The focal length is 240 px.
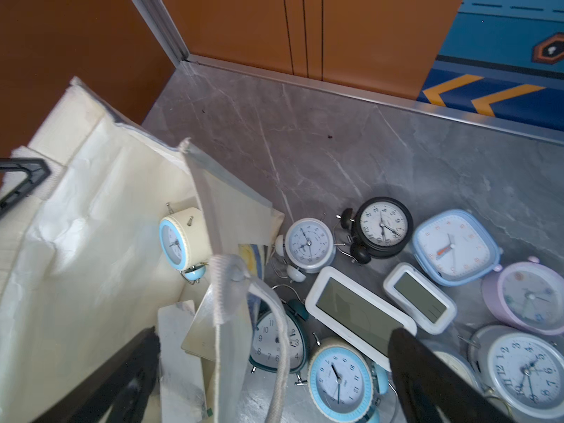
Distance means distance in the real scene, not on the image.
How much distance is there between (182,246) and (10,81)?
41.3cm

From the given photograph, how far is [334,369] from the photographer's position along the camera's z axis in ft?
1.05

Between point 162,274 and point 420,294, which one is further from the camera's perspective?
point 162,274

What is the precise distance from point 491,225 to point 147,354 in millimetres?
483

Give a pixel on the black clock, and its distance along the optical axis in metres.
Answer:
[383, 226], 0.371 metres

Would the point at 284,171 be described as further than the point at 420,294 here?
Yes

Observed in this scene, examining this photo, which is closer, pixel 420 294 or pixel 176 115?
pixel 420 294

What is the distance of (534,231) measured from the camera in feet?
1.23

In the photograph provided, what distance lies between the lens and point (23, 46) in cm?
38.6

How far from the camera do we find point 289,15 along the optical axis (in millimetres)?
463

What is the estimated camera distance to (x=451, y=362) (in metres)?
0.30

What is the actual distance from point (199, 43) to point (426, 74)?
0.55 metres

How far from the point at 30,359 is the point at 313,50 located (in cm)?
62.3

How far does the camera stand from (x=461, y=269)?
0.34 meters

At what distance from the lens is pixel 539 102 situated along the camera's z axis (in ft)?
1.34

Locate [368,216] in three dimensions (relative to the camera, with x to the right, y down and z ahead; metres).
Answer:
(0.136, 0.007, 0.383)

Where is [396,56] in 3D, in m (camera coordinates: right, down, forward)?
(0.215, -0.273, 0.449)

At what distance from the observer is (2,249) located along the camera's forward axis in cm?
20.8
